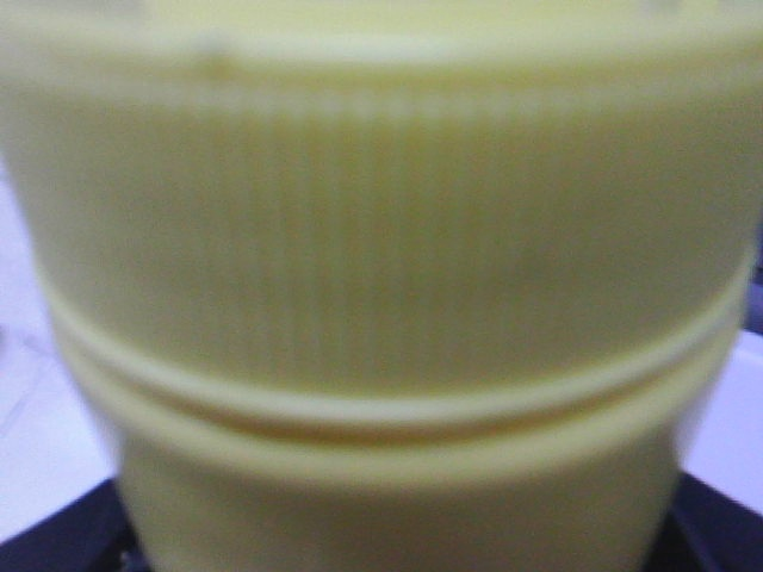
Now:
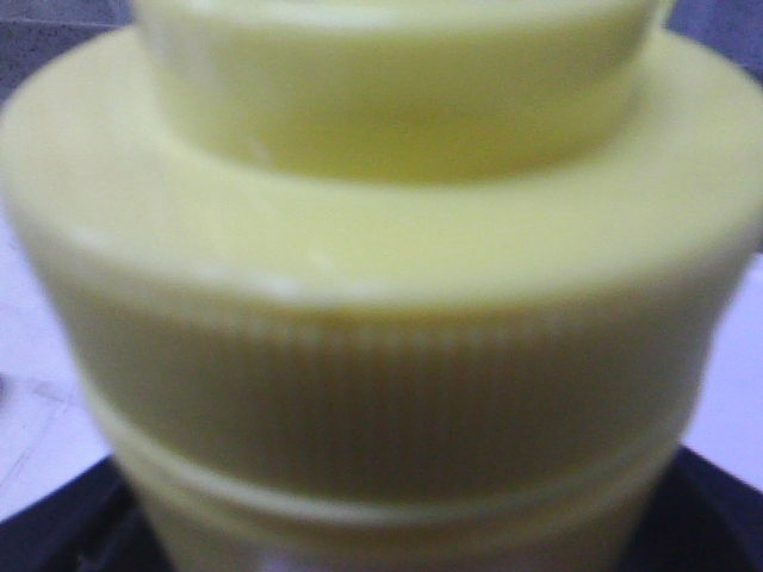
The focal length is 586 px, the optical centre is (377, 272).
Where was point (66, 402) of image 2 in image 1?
[53, 357]
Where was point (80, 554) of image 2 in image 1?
on the gripper
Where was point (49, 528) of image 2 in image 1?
on the gripper
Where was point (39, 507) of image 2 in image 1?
on the gripper
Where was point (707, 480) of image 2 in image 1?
on the gripper
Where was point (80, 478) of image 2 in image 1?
on the gripper
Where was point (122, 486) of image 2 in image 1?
on the gripper
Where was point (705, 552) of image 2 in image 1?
on the gripper
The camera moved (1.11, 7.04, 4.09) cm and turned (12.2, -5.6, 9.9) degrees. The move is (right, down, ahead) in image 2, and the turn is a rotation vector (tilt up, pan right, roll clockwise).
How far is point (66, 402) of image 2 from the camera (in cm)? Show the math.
Match in image 1: (53, 357)
Lens distortion: small
With the camera's turn undone = (53, 357) rotated by (-12.2, 5.6, -9.9) degrees = (136, 535)
Shift in y = 535 − 402 = 133 px
Pixels from centre = 535 − 272 = 263 px
Depth = (focal length × move down − pixels from centre × move ahead) / shift = (586 × 7.04 − 263 × 4.09) / 133 = (4125.44 − 1075.67) / 133 = 3049.77 / 133 = 22.9 cm
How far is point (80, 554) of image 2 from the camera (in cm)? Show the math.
Match in image 1: it moves with the camera, so can't triangulate
Depth by eye ≈ 6.7 cm
